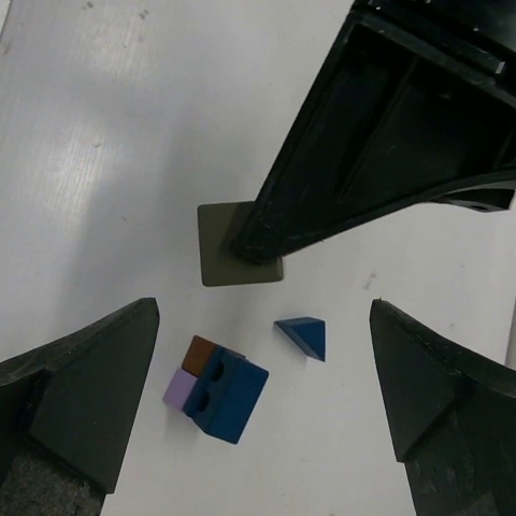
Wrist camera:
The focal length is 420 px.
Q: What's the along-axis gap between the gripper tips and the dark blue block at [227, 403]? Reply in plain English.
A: Approx. 35 mm.
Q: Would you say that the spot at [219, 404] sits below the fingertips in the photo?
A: Yes.
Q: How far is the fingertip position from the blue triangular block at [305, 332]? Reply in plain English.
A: Around 255 mm to the blue triangular block at [305, 332].
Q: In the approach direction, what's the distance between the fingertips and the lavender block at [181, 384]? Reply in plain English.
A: The lavender block at [181, 384] is 61 mm ahead.
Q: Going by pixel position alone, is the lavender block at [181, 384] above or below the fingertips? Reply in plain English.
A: The lavender block at [181, 384] appears below the fingertips in the image.
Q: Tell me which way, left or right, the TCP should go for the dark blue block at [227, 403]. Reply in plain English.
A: Left, as far as I can tell.
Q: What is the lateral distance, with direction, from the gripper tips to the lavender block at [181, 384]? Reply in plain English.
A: About 76 mm left.
